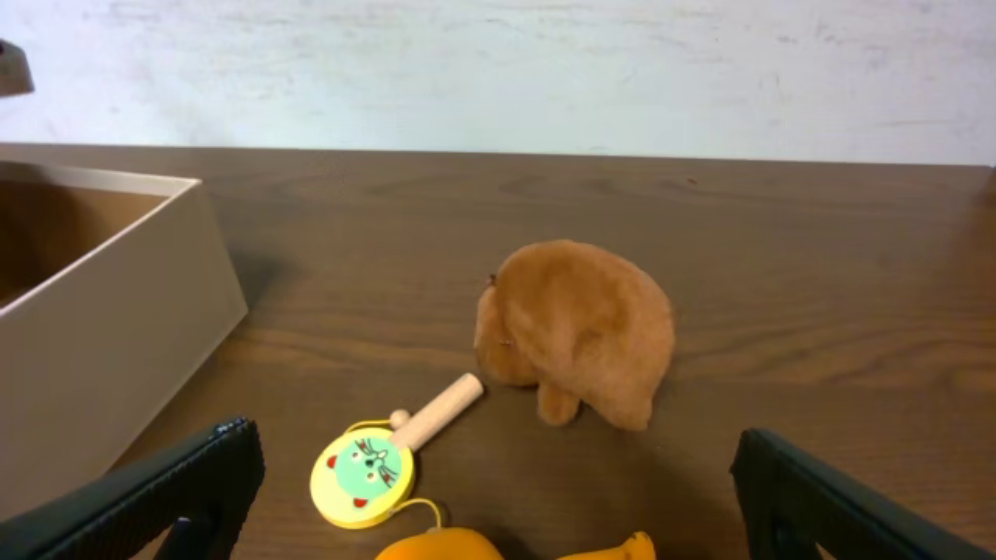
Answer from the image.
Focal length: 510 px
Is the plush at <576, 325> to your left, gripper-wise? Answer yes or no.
no
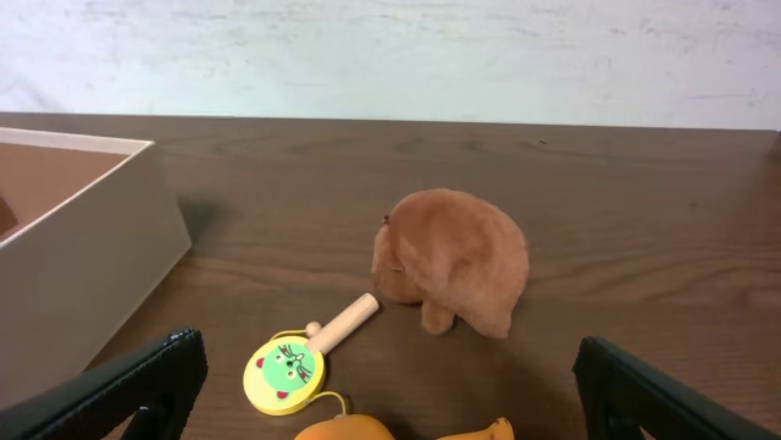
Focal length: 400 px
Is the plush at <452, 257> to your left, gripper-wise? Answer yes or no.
no
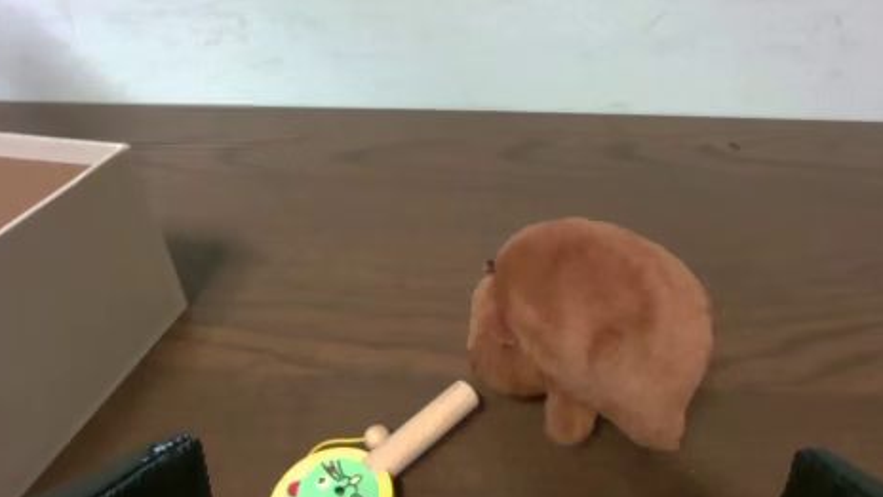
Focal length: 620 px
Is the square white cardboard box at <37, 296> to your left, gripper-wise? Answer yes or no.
yes
